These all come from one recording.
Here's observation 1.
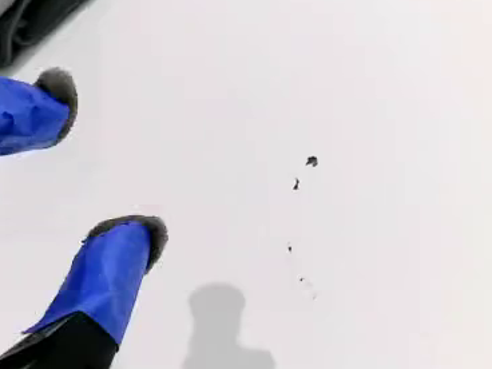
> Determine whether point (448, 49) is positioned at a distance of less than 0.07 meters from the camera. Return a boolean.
False
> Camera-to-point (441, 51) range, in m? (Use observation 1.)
Point (441, 51) has a depth from the camera of 0.154 meters.
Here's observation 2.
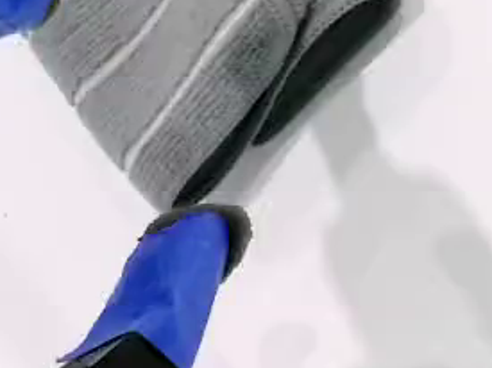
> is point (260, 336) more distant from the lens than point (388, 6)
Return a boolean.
True
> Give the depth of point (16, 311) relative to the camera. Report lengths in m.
Relative to the camera, point (16, 311) sits at a depth of 0.297 meters.
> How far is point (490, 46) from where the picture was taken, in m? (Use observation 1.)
Point (490, 46) has a depth from the camera of 0.148 meters.
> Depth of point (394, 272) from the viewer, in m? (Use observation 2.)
The camera sees point (394, 272) at a depth of 0.228 meters.
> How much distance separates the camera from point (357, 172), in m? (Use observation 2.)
Point (357, 172) appears at a camera distance of 0.226 meters.
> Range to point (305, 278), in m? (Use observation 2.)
Point (305, 278) has a depth from the camera of 0.241 meters.
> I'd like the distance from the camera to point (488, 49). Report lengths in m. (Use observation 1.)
The distance between the camera and point (488, 49) comes out to 0.148 meters.
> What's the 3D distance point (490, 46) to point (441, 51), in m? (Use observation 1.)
The real-world distance between point (490, 46) and point (441, 51) is approximately 0.011 meters.
